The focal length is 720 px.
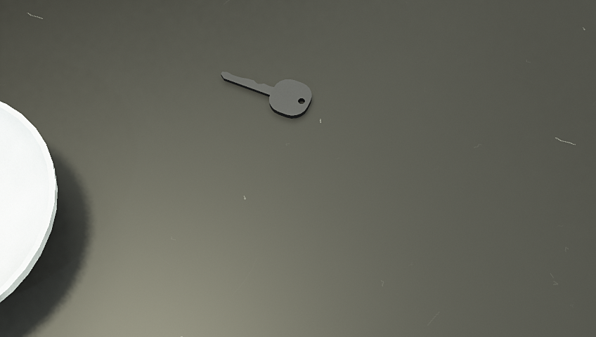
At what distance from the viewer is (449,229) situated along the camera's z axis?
387 mm

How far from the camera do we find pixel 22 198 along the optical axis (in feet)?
1.28

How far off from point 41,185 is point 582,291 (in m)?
0.29

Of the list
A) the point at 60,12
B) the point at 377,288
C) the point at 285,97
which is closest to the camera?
the point at 377,288

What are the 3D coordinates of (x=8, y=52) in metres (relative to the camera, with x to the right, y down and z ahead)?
(-0.179, -0.072, 0.443)

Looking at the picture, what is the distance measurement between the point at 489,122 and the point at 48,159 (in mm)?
244

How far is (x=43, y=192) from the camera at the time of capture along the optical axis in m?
0.38

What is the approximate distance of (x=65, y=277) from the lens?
0.38 meters

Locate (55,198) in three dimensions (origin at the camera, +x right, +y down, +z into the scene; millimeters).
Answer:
(-122, 15, 361)

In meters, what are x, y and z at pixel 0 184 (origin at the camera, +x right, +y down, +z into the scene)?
(-0.165, 0.009, 0.398)

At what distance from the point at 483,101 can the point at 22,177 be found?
265 millimetres

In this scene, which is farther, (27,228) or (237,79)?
(237,79)

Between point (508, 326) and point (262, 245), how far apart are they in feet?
0.44

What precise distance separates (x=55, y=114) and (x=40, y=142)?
0.06 m

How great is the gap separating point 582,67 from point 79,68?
30.4 centimetres

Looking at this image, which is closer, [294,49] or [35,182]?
[35,182]

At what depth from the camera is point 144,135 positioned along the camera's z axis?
41.5 cm

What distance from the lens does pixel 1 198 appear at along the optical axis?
0.40 meters

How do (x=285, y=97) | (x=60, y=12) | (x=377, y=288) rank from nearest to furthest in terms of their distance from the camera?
(x=377, y=288) → (x=285, y=97) → (x=60, y=12)

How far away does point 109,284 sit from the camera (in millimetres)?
376

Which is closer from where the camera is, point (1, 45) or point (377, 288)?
point (377, 288)

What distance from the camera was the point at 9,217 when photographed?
38.9cm

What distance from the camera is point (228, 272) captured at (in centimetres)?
37.8
